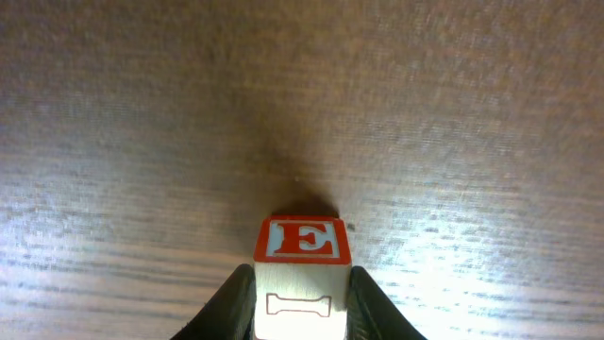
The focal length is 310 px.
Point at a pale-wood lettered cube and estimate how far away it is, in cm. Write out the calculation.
Pixel: (303, 250)
Opposite edges: (256, 278), (348, 278)
Size in pixels = 348 - 256 = 92 px
Real size: about 2.6 cm
Depth = focal length * real size / size in pixels = 310 * 2.6 / 92 = 8.8 cm
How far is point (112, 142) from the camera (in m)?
0.109
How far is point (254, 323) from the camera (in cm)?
8.8
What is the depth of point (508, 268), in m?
0.124
